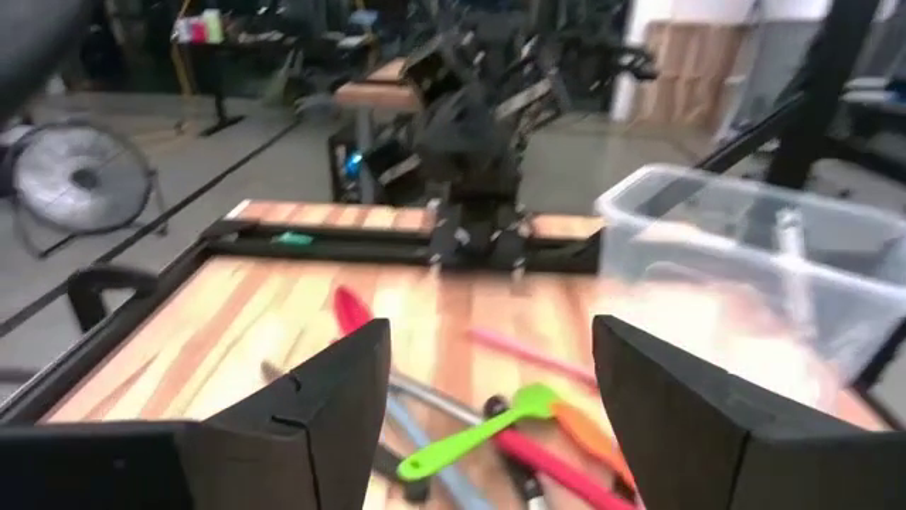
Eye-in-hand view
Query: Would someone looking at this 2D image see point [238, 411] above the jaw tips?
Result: No.
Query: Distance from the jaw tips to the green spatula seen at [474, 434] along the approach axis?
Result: 159 millimetres.
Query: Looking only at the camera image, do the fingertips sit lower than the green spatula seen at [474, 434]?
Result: No.
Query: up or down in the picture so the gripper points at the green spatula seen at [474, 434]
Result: Down.
